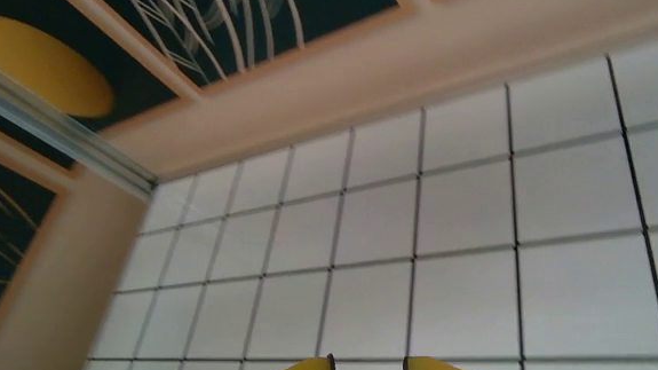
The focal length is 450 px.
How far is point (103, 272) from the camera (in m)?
0.750
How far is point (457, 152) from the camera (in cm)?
48.7
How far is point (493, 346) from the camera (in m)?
0.370
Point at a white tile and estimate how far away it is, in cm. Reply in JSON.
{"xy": [465, 307], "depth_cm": 39.9}
